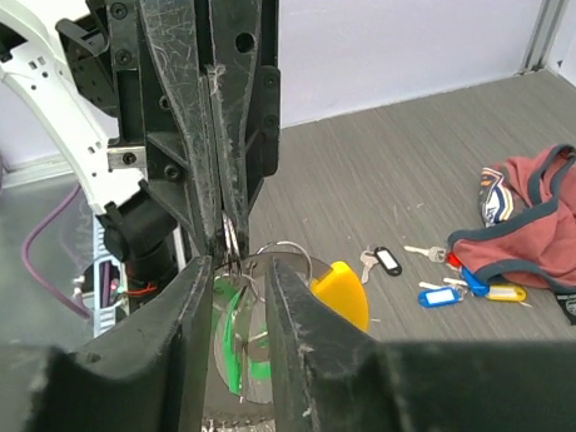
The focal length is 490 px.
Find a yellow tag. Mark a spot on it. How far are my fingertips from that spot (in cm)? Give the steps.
Where the fingertips would meet: at (237, 267), depth ≈ 14.9 cm
Yellow tag: at (500, 291), depth ≈ 58.5 cm
Forward = object depth - fingertip depth = 58.5 - 14.9 = 43.6 cm
Right of the fingertips ≈ 30.8 cm
Down from the fingertips ≈ 8.1 cm
Straight-line distance = √(forward² + right² + down²) = √(43.6² + 30.8² + 8.1²) = 54.0 cm
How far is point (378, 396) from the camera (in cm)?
3.4
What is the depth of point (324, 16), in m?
0.805
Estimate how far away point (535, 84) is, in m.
0.872
